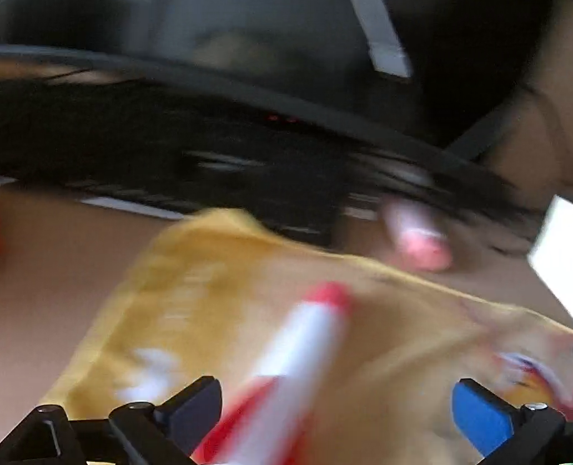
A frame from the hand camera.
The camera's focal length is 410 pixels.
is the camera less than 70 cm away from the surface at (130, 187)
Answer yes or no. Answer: yes
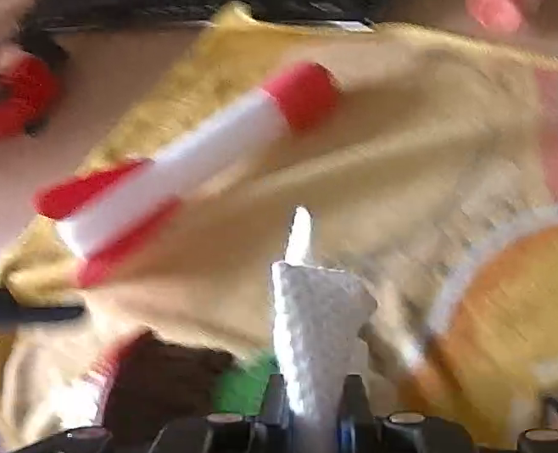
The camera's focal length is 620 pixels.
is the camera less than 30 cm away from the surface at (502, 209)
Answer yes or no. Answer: yes
